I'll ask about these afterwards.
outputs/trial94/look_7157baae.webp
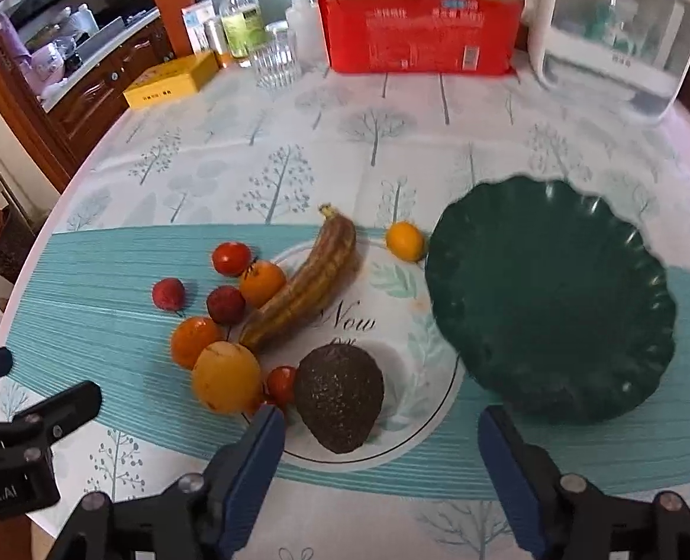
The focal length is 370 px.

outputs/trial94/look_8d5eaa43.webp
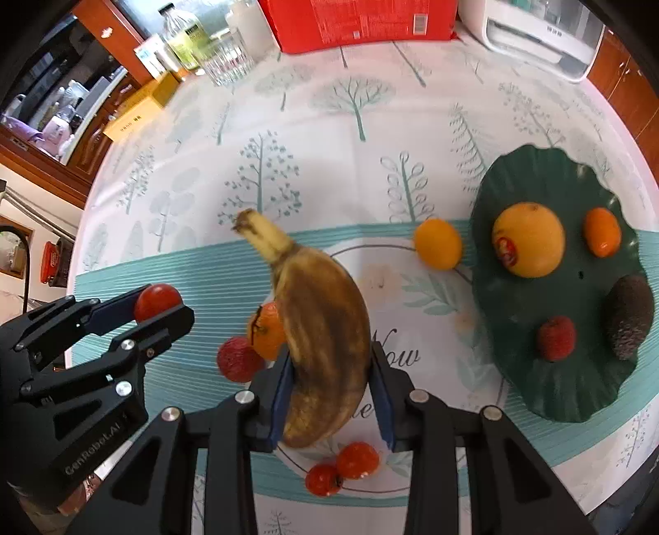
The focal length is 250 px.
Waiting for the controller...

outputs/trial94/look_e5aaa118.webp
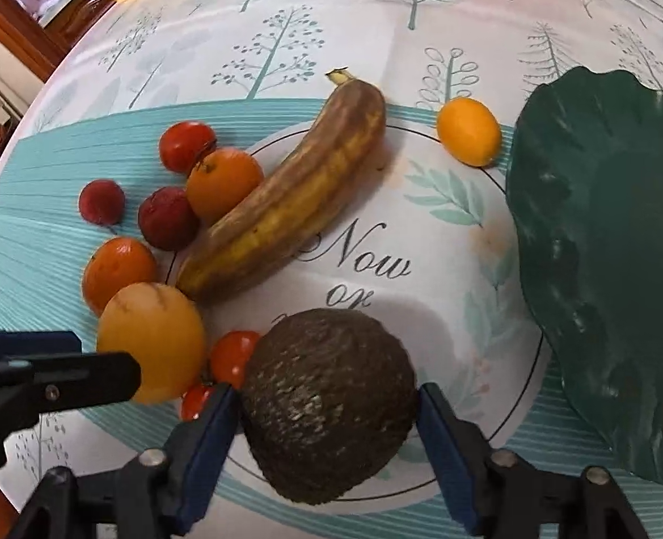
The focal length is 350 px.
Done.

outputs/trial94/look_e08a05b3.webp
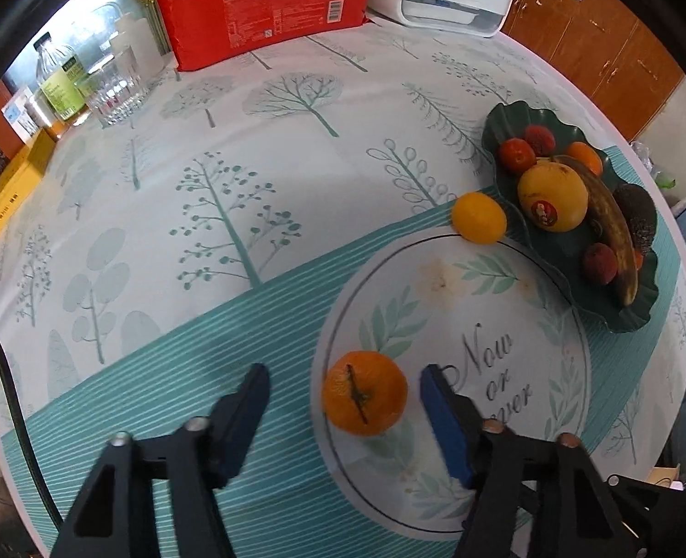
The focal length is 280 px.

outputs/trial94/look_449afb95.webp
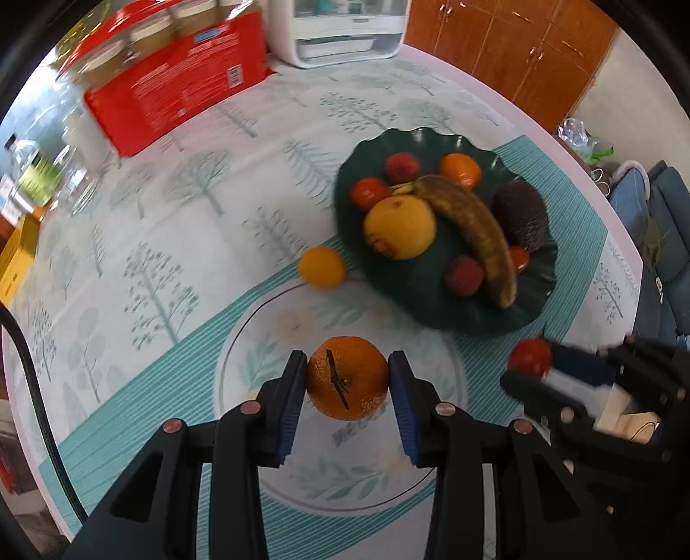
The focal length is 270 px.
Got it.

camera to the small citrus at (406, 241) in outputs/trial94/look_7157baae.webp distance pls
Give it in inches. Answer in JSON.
{"value_in": 11.8}
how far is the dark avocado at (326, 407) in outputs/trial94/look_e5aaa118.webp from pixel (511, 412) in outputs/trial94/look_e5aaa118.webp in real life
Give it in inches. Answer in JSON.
{"value_in": 3.6}
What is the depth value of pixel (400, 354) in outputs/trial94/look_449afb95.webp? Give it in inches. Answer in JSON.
{"value_in": 4.6}
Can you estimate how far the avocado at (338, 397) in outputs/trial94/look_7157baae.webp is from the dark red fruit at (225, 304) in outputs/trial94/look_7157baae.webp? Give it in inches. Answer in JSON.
{"value_in": 5.2}
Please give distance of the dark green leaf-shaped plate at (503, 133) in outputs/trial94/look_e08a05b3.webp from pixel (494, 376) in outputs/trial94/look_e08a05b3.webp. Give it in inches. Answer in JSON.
{"value_in": 7.7}
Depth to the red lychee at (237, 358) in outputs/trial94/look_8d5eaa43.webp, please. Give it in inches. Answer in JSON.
{"value_in": 6.3}
